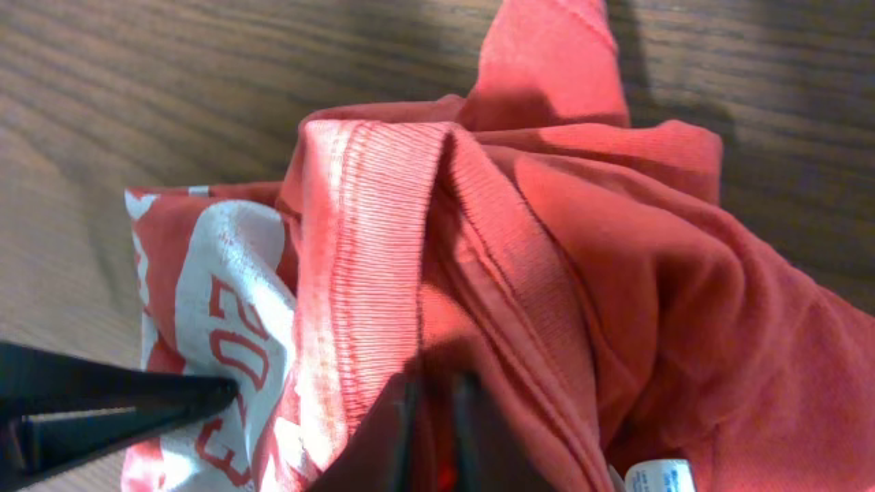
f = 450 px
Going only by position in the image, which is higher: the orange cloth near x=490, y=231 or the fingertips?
the orange cloth near x=490, y=231
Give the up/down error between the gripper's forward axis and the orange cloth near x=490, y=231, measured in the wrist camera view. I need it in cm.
up by 3.5 centimeters
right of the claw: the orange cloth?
yep
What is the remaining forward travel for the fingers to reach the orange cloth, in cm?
about 1.3 centimeters
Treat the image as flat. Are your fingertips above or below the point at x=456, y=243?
below
